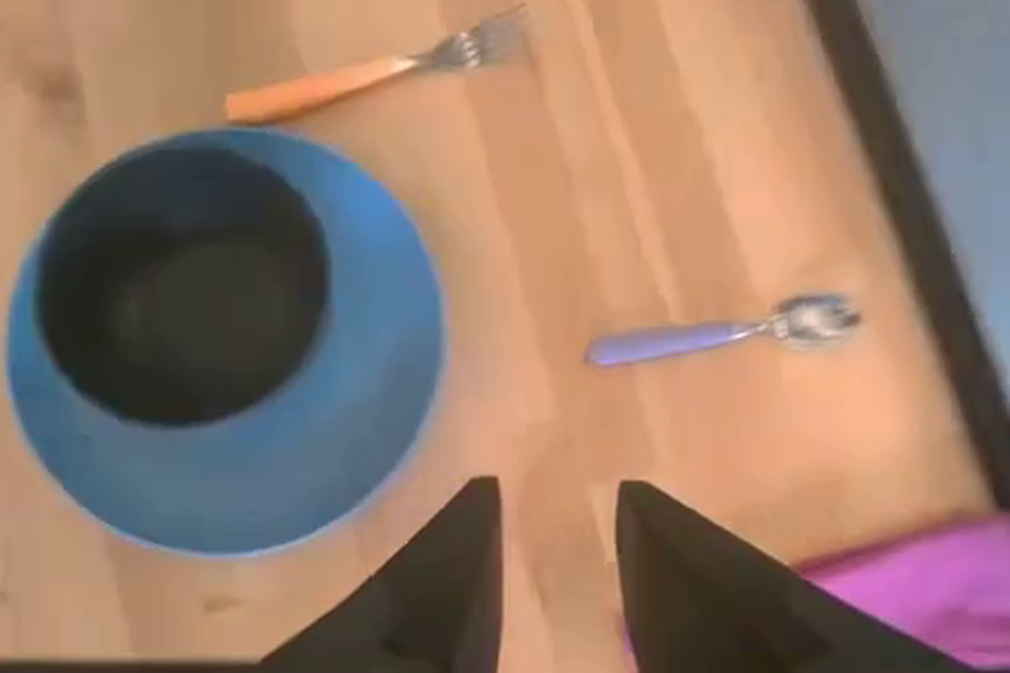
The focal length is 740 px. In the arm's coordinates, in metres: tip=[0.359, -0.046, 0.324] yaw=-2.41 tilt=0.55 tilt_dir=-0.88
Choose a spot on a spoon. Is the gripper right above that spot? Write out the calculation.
Spoon: at (719, 341)
Spot straight below the gripper: (479, 544)
Error right in the image ≈ 0.148 m
Error up in the image ≈ 0.125 m
Image right, in the arm's axes = (cos(yaw), sin(yaw)) = (cos(-2.41), sin(-2.41)) = (-0.744, -0.668)
Image up, in the arm's axes = (-sin(yaw), cos(yaw)) = (0.668, -0.744)
Move = error right × image right + error up × image up = 0.148 × (-0.744, -0.668) + 0.125 × (0.668, -0.744) = (-0.027, -0.192) m
New position = tip + move = (0.359, -0.046) + (-0.027, -0.192) = (0.332, -0.238) m
Distance to move = √((-0.027)² + (-0.192)²) = 0.194 m
Lined up (within 0.02 m)? 0.194 ≥ 0.02, so no
